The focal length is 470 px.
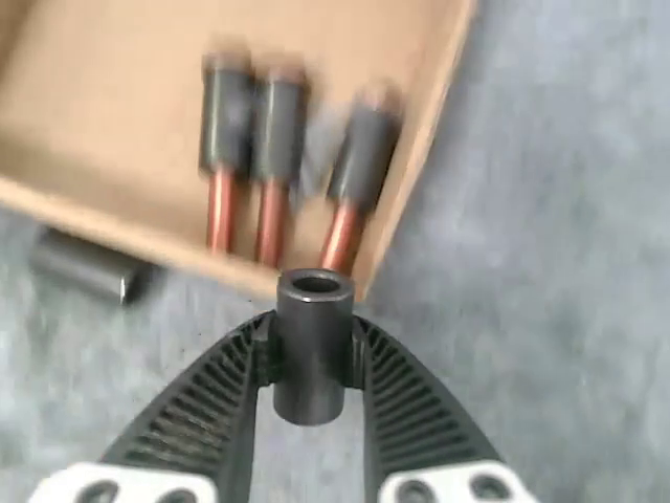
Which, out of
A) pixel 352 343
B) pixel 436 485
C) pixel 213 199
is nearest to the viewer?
pixel 436 485

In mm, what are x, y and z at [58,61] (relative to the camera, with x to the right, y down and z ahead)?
(-113, -75, 186)

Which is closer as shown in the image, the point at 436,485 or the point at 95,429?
the point at 436,485

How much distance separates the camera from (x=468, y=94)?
197mm

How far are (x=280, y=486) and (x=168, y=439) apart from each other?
0.087 metres

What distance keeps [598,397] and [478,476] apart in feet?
0.382

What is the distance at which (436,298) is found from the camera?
174mm

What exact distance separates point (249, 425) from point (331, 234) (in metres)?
0.085

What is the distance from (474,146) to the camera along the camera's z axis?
7.53 inches

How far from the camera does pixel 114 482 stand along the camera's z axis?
73 millimetres

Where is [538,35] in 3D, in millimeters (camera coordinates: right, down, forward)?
(84, -94, 206)

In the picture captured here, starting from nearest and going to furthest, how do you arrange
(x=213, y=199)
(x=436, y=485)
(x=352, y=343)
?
1. (x=436, y=485)
2. (x=352, y=343)
3. (x=213, y=199)

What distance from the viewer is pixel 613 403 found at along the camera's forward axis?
16.8 centimetres

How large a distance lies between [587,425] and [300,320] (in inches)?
4.72

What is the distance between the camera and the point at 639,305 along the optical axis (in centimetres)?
17.8

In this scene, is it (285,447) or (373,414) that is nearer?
(373,414)

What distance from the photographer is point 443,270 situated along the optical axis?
0.177m

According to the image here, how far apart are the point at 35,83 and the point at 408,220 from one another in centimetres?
15.5

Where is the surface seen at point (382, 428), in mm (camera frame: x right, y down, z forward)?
(7, 34, 91)

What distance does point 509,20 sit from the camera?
0.207 metres

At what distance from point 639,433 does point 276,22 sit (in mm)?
210

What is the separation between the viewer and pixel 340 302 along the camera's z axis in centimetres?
11.1

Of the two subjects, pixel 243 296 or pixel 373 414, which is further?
pixel 243 296
